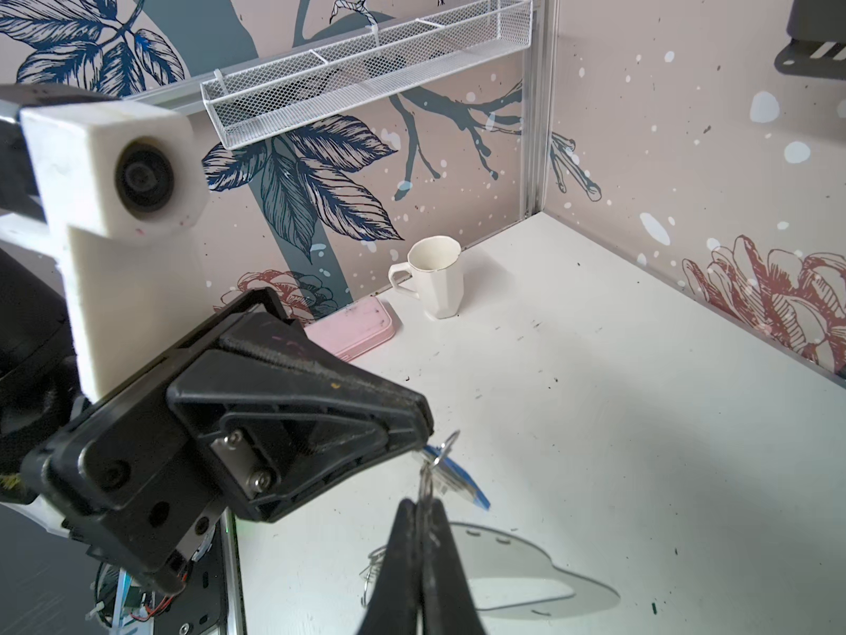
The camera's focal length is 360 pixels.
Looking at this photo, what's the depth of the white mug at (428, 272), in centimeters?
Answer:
Looks like 53.0 centimeters.
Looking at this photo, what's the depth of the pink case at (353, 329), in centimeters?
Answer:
Looks like 59.2 centimeters.
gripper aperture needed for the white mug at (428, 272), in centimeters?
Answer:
The white mug at (428, 272): about 10.5 centimeters.
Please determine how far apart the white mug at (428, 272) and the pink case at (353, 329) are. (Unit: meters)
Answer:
roughly 0.159 meters
